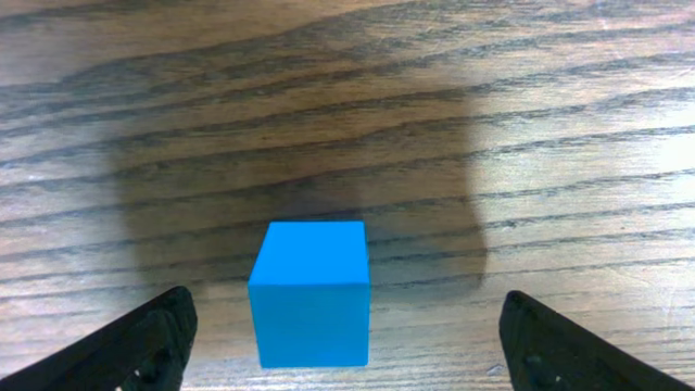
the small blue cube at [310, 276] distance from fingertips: 2.5 centimetres
